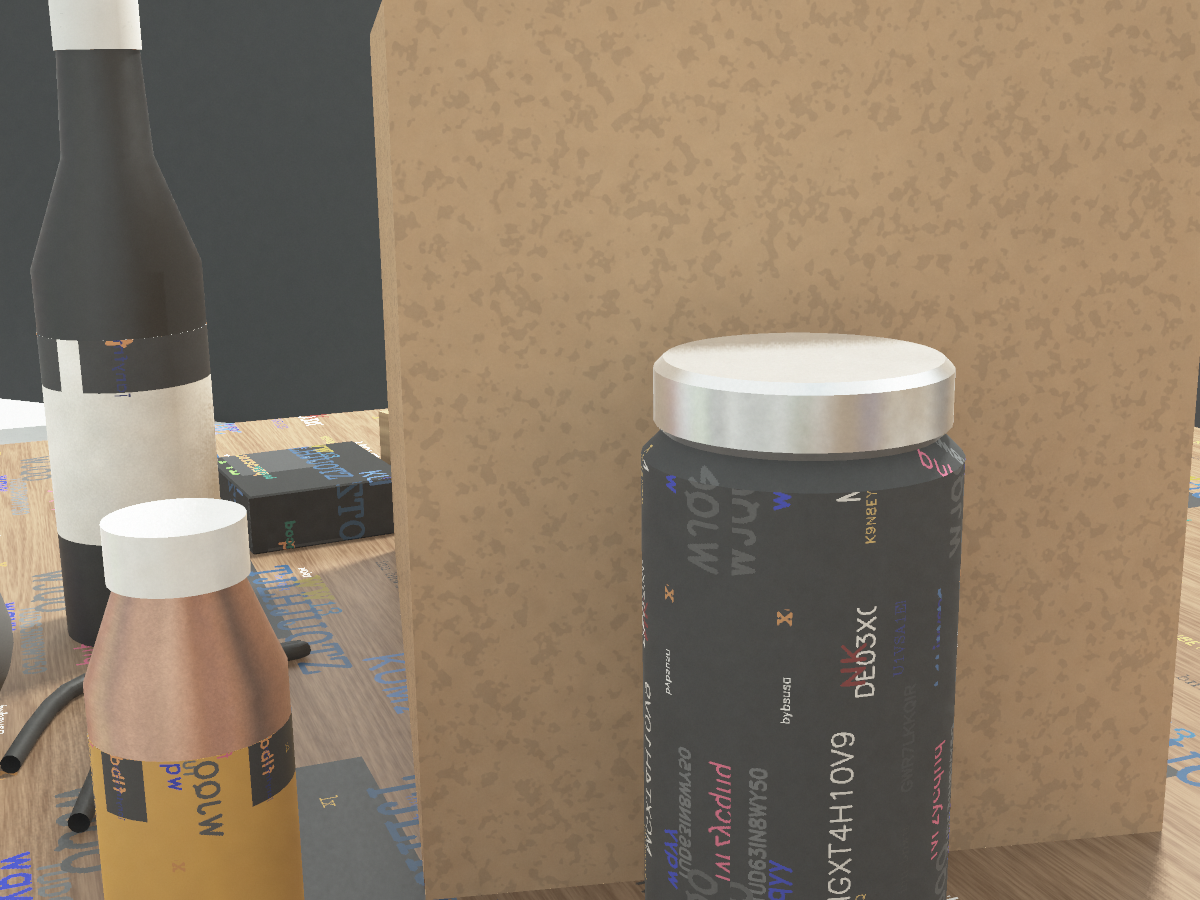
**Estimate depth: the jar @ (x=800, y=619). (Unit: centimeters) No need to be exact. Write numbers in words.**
twenty-nine centimetres

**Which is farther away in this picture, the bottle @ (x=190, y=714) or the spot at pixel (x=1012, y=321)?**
the spot at pixel (x=1012, y=321)

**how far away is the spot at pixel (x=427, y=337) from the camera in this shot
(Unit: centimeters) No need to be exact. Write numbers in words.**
thirty-five centimetres

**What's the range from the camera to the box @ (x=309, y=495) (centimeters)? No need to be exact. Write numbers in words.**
sixty-eight centimetres

